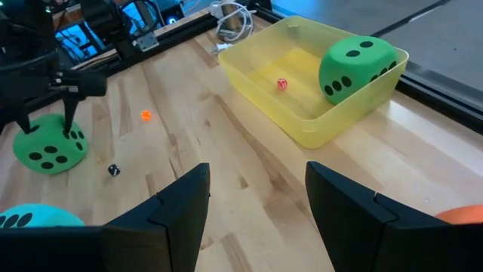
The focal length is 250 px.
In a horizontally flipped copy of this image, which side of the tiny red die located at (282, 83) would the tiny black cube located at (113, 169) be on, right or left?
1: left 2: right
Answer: 2: right
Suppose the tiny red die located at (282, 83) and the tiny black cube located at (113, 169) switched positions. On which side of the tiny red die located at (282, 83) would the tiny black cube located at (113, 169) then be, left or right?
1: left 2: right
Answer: 2: right
